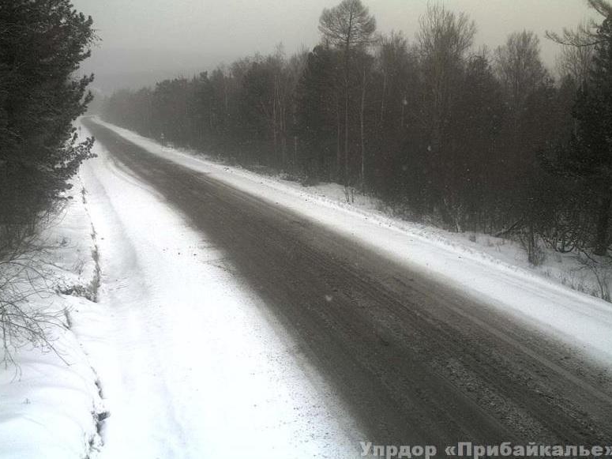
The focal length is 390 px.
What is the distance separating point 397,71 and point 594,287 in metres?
25.3

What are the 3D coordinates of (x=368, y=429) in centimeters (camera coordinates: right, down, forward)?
(56, 180, 355)

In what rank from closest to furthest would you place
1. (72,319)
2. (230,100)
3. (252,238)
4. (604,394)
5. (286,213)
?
(604,394), (72,319), (252,238), (286,213), (230,100)

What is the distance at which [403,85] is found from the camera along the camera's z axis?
27.9 metres

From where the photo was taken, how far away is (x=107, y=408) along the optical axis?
3.84 meters

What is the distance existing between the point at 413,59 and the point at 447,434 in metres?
36.0

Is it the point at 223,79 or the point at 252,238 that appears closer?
the point at 252,238

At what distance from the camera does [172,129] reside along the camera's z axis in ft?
172

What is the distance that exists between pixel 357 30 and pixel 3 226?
19824 mm

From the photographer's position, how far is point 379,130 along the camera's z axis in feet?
77.3

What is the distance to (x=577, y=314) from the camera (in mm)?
5672

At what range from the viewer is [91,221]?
11.1 meters

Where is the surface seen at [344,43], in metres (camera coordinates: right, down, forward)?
(2.16, -10.36, 22.02)

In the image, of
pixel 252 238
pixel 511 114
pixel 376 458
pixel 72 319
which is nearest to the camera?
pixel 376 458

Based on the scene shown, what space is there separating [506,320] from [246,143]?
103 ft

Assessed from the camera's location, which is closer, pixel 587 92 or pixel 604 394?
pixel 604 394

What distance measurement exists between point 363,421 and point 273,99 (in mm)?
29001

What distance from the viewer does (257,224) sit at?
35.2 ft

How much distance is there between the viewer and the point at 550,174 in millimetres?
12297

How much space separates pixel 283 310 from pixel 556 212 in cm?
1097

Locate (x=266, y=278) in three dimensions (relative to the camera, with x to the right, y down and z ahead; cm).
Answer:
(-71, 88, 710)

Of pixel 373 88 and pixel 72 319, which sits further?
pixel 373 88

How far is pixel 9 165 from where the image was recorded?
22.4 feet
